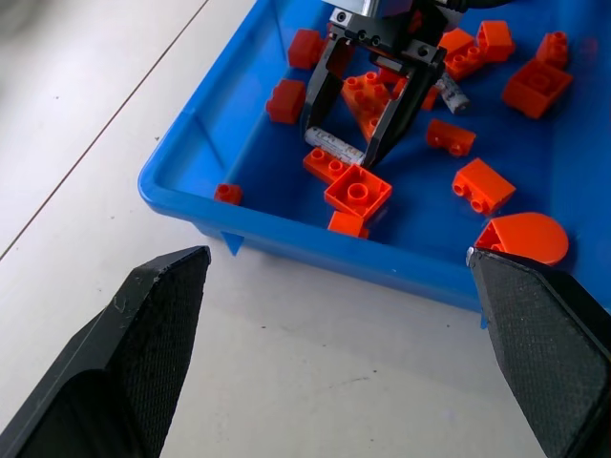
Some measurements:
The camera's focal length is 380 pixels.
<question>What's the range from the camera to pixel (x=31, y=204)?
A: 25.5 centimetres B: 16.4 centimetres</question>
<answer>A</answer>
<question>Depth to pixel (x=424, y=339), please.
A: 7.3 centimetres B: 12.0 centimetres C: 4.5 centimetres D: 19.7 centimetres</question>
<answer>D</answer>
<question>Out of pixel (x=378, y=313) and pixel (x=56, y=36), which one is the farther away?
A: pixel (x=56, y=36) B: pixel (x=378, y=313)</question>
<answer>A</answer>
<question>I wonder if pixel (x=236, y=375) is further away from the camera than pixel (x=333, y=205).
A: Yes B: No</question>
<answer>B</answer>
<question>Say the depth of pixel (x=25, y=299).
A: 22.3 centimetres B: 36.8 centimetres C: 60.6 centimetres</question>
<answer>A</answer>
